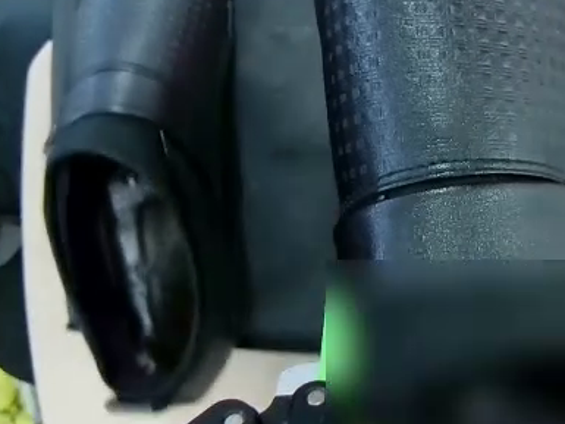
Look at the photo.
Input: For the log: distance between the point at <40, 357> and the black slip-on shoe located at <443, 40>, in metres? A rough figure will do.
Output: 0.40
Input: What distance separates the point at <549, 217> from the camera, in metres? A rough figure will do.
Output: 0.10
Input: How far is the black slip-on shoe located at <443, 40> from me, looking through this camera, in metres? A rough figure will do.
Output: 0.10
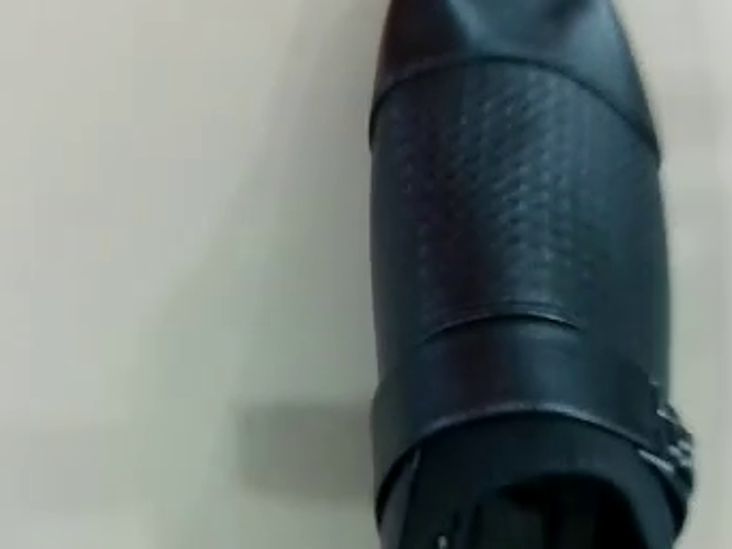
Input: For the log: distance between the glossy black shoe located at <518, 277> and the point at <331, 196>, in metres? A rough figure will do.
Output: 0.08
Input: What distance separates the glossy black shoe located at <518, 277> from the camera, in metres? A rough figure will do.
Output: 0.17
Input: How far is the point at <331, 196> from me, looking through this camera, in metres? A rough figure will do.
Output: 0.24
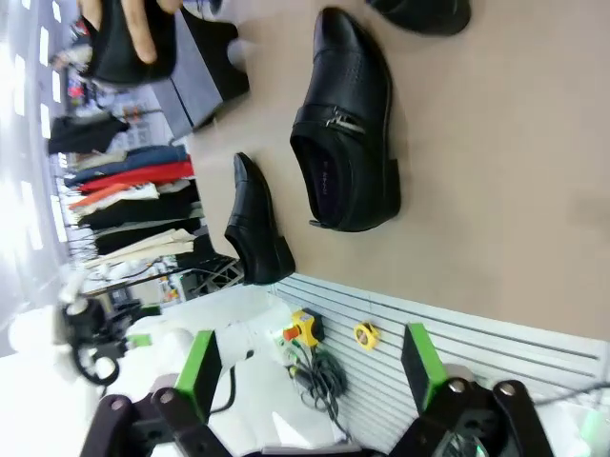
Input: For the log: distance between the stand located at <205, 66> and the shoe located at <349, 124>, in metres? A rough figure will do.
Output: 0.40
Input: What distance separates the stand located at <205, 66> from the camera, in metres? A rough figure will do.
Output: 0.59
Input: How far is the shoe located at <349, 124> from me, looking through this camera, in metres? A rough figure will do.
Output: 0.34
